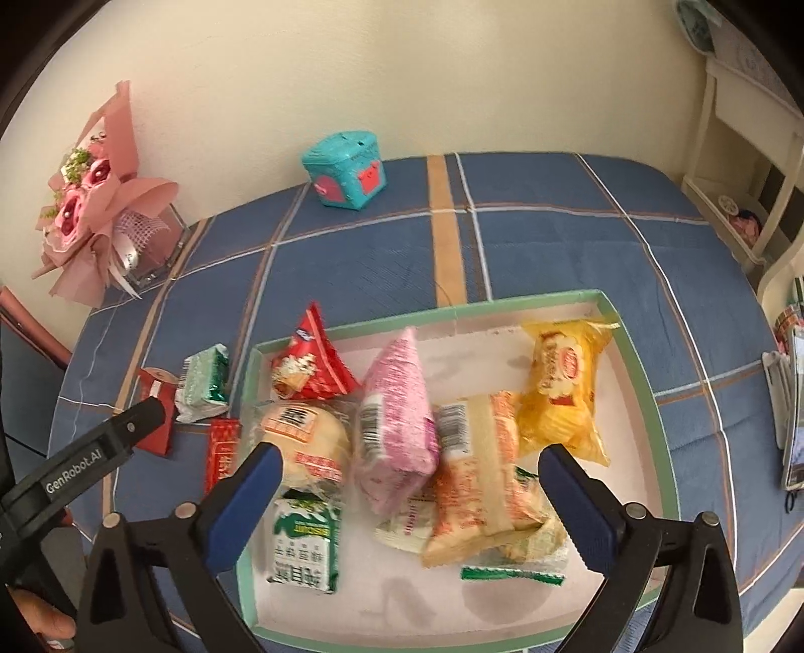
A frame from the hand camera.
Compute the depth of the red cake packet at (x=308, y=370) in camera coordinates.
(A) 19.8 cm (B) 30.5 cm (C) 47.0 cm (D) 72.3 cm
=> (A) 19.8 cm
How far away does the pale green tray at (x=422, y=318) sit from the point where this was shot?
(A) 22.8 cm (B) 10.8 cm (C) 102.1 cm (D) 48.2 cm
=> (A) 22.8 cm
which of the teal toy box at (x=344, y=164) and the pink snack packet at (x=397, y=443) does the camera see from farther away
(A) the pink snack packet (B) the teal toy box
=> (B) the teal toy box
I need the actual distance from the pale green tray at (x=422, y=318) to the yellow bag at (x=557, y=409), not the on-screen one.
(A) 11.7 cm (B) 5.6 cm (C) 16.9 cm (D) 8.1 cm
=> (A) 11.7 cm
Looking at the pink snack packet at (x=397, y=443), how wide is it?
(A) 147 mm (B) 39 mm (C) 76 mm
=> (B) 39 mm
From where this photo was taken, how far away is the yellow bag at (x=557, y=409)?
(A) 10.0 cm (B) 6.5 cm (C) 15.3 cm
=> (C) 15.3 cm
